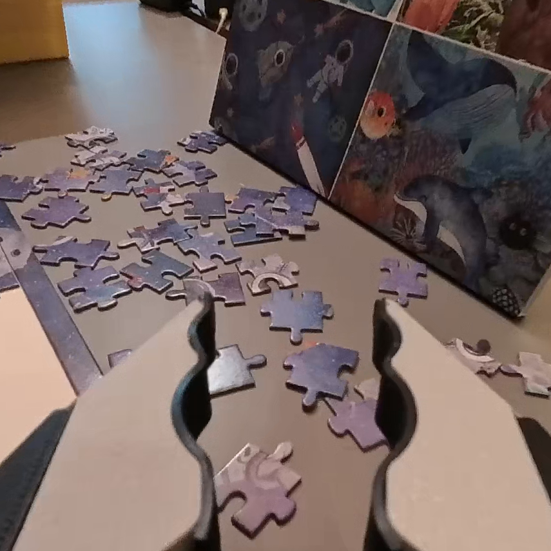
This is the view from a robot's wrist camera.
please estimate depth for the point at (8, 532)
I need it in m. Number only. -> 0.068
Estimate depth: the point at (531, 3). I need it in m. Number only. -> 0.266
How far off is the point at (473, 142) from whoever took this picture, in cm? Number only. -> 28.8
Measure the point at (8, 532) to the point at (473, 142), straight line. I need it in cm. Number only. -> 28.3
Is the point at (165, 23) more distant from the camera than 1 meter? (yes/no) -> no
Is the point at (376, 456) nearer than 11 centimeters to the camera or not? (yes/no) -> no
